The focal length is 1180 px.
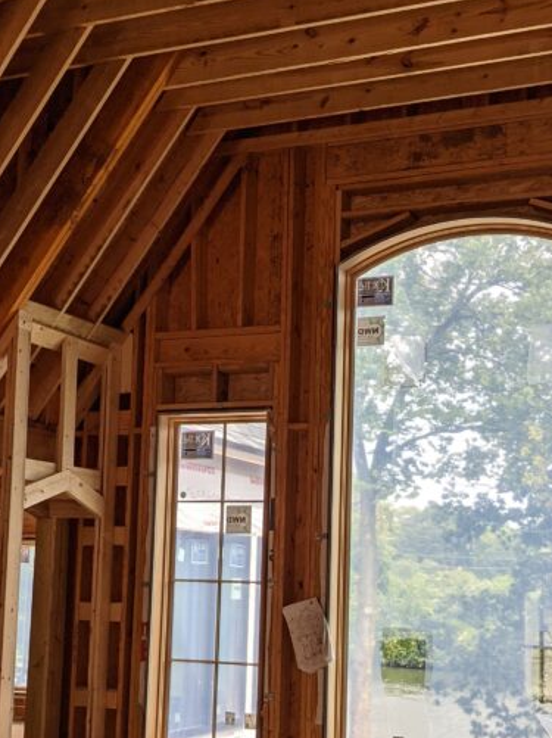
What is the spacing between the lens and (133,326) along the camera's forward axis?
8.52 metres

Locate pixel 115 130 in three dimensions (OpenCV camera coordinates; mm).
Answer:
(-966, -1432, 7322)

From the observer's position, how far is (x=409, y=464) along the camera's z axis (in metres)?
7.68

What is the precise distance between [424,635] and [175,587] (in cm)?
180

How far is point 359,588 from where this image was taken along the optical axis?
25.2 feet

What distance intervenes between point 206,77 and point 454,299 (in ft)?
6.85

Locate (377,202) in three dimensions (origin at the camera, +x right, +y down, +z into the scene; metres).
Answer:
(0.68, -1.10, 7.96)

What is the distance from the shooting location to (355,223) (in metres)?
8.04

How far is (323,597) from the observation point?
24.8ft

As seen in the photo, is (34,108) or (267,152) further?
(267,152)

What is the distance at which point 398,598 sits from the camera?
24.8 feet

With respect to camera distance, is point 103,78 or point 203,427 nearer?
point 103,78

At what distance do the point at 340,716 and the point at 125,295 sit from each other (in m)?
3.31

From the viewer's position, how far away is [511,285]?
7578 millimetres

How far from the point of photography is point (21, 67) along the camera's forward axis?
7.16 meters

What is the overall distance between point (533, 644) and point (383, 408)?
1817mm

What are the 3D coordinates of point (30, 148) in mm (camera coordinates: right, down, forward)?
(-1659, -1483, 8208)

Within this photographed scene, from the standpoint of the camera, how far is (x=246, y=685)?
780 cm

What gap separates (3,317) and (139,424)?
1.38m

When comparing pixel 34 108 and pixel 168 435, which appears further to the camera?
pixel 168 435

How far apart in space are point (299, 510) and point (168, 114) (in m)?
2.68
